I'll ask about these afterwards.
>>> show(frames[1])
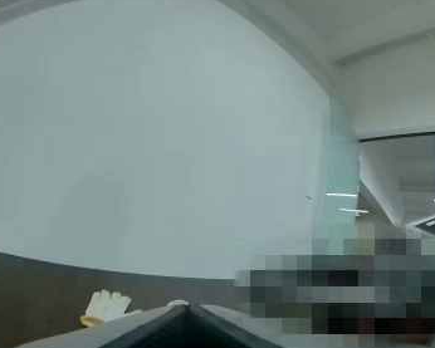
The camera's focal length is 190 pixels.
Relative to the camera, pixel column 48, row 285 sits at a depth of 37 centimetres.
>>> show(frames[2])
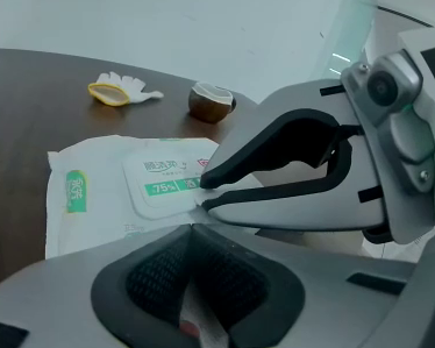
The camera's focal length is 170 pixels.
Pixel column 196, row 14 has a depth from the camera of 53 centimetres.
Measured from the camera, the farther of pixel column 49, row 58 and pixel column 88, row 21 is pixel column 88, row 21.
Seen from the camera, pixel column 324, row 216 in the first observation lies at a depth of 168 centimetres.
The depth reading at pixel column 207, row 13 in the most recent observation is 55 centimetres.
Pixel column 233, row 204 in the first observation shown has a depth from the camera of 107 centimetres.
